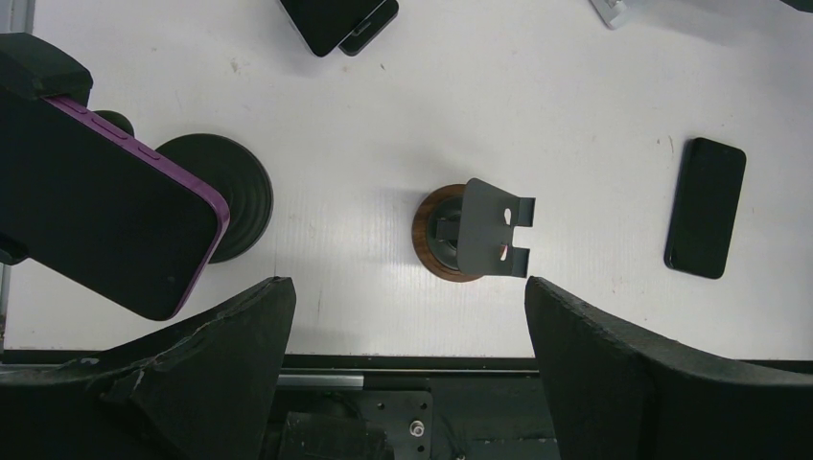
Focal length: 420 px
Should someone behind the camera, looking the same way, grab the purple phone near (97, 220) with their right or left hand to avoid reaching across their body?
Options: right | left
left
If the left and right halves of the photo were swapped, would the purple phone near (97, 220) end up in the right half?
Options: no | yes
yes
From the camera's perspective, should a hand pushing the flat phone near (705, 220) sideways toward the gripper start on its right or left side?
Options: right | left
right
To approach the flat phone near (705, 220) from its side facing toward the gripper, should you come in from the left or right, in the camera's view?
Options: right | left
left
